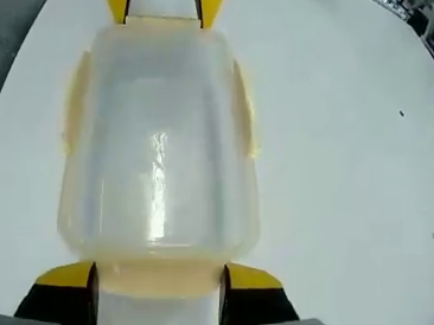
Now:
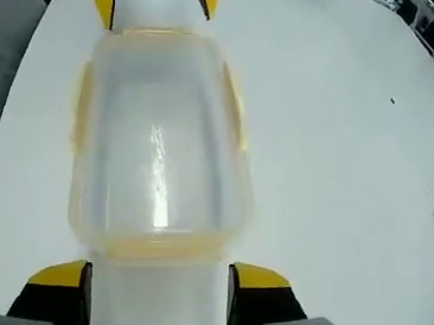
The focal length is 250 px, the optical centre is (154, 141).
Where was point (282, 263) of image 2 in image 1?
[278, 278]
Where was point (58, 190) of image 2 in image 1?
[50, 186]
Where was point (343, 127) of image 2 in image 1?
[350, 139]
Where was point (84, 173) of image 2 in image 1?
[79, 171]
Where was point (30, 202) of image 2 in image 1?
[20, 197]
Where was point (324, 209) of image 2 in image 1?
[325, 224]
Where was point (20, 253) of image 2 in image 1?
[8, 250]
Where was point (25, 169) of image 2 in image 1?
[17, 161]
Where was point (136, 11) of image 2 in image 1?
[145, 1]
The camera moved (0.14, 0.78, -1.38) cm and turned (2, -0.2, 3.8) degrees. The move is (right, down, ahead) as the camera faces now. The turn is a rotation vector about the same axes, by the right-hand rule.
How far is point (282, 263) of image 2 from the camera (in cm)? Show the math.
In image 1: (278, 278)
Lens distortion: too large to triangulate
Depth ≈ 18.2 cm
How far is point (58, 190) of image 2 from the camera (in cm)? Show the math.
In image 1: (50, 186)
Lens distortion: too large to triangulate
Depth ≈ 21.4 cm
